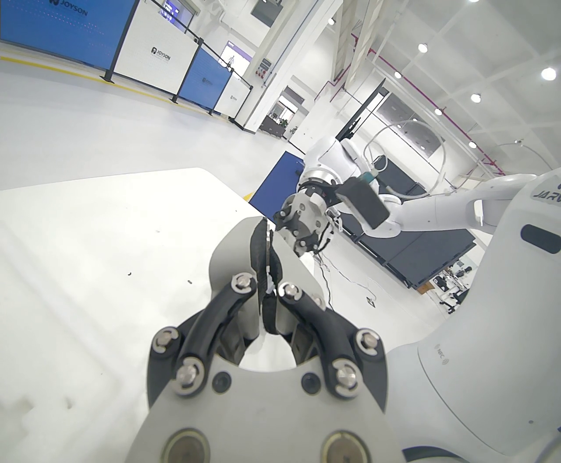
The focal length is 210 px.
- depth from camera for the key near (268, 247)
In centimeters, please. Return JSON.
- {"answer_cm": 11.9}
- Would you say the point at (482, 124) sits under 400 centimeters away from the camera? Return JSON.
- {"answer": false}
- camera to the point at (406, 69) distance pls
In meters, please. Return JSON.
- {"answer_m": 5.360}
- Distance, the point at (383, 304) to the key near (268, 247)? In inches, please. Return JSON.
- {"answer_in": 126.6}
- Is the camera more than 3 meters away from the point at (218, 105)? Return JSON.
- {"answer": true}
